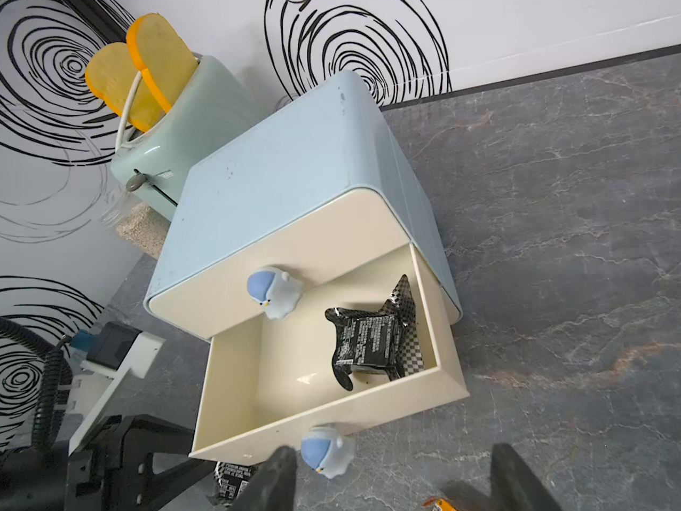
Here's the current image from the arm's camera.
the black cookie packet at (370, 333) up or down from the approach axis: down
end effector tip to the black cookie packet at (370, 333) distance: 14.9 cm
